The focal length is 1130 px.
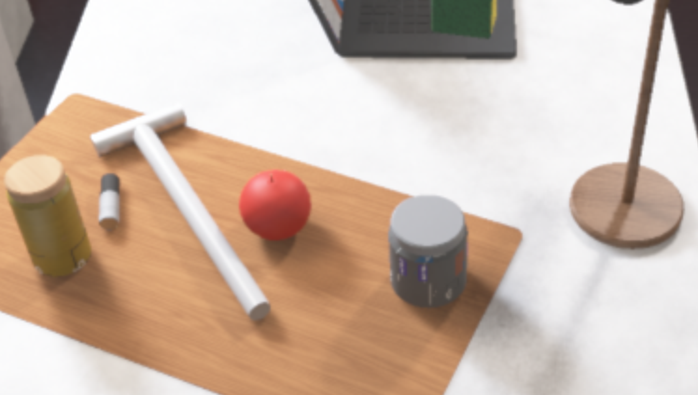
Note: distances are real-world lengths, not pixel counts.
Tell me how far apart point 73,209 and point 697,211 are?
26.68 inches

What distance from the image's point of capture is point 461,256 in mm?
1133

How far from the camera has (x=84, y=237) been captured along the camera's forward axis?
1.224 meters

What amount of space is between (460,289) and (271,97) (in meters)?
0.399

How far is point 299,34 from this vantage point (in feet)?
4.958

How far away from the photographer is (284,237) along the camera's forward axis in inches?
48.33

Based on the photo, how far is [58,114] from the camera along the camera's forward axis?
141.8 cm

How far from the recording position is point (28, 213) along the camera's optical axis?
115.7 cm

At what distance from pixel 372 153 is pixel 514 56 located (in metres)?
0.252

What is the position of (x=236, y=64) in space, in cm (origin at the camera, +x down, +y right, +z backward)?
(-17.3, -14.5, -147.3)

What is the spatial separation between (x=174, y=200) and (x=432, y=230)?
1.057 feet

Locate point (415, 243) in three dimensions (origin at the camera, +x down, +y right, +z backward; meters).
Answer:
(0.045, 0.065, -1.107)

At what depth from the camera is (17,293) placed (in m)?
1.221

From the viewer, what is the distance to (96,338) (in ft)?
3.848

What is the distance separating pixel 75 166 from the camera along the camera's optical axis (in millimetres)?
1351

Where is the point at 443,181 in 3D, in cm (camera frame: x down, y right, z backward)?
(-1.8, 10.9, -130.4)
